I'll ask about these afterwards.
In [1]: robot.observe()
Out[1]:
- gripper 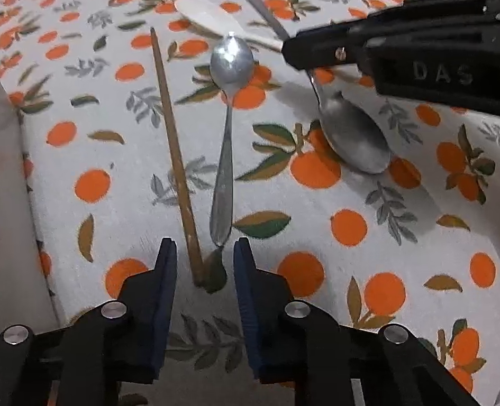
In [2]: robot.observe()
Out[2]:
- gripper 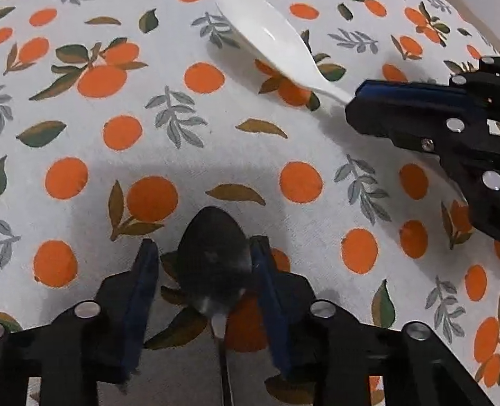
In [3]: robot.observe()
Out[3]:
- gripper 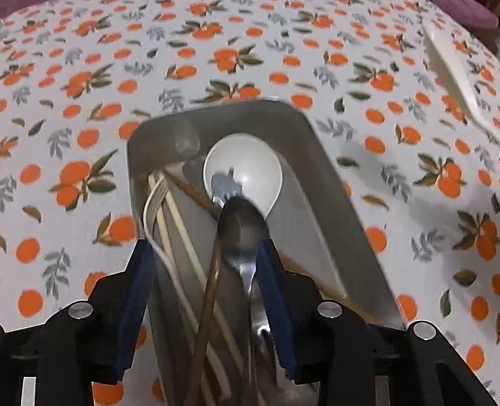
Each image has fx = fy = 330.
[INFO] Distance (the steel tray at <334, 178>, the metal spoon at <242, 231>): 7 centimeters
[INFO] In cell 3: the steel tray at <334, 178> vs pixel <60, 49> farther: pixel <60, 49>
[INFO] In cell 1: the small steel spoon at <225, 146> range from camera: 17 centimeters
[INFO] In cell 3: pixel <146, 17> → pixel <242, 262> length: 37 centimeters
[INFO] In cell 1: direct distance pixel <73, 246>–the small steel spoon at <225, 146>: 10 centimeters
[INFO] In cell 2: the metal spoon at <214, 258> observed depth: 12 centimeters
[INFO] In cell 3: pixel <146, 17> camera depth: 38 centimeters
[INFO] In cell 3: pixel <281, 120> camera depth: 23 centimeters
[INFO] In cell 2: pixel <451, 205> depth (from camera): 16 centimeters
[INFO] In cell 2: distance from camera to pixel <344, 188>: 15 centimeters
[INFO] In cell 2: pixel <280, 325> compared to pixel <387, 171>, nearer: pixel <280, 325>
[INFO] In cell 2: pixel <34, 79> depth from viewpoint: 14 centimeters
